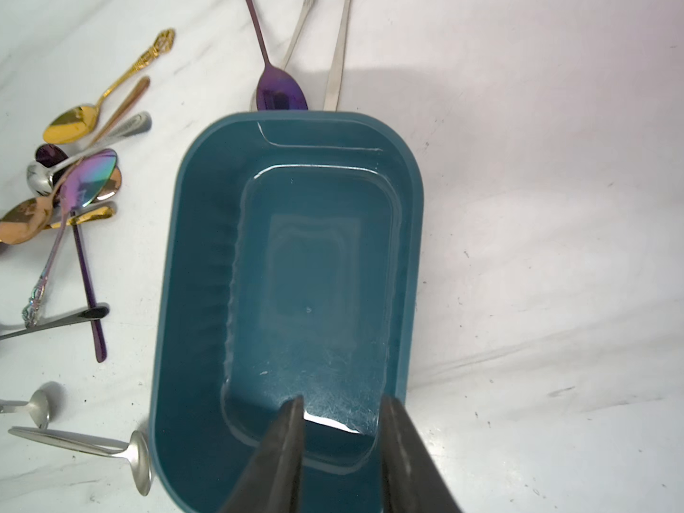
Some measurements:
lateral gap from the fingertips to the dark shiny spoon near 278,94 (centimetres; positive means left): 5.0
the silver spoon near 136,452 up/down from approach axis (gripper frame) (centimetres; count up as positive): -21.5
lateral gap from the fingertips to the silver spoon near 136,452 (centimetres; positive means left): 19.1
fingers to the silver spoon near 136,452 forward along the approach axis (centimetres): 11.7
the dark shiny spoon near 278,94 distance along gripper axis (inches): 8.2
